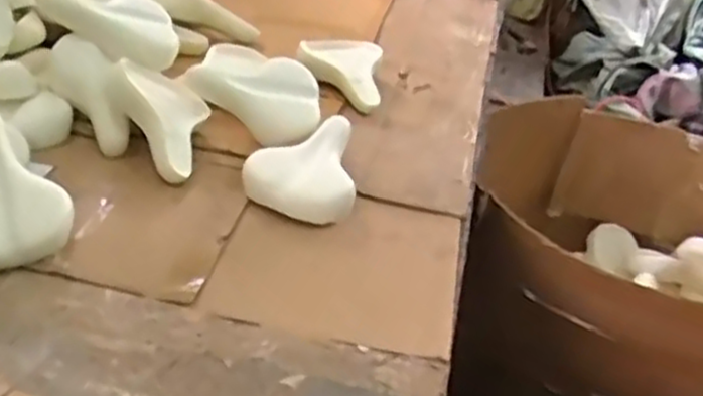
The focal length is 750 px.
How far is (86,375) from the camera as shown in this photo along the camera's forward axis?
2.989 feet

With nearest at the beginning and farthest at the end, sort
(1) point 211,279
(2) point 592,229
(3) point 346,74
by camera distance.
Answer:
(1) point 211,279 → (3) point 346,74 → (2) point 592,229

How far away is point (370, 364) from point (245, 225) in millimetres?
340

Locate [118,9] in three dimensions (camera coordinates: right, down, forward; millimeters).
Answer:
(-444, -358, 1419)

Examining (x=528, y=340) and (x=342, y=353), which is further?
(x=528, y=340)

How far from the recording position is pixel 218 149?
4.685 feet

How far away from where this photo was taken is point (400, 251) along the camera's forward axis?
124.6 centimetres

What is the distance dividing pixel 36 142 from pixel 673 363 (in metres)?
1.25

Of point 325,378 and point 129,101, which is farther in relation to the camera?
point 129,101

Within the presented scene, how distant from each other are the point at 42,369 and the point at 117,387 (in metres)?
0.09

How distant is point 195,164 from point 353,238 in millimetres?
319

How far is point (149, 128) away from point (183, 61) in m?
0.39

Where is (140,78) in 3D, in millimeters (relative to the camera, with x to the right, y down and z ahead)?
(-382, -217, 1353)

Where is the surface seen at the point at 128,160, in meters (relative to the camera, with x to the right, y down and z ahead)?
(-0.405, -0.068, 1.357)

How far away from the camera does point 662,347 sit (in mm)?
1390

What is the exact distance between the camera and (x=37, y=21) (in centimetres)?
152.9

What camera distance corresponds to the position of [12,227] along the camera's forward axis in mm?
1067

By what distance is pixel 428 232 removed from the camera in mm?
1285

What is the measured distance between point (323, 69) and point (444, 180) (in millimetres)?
431

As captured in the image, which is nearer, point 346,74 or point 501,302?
point 501,302

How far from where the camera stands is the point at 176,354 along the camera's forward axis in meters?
0.97

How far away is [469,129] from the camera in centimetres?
166.9

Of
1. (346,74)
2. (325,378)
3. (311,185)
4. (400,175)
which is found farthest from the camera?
(346,74)
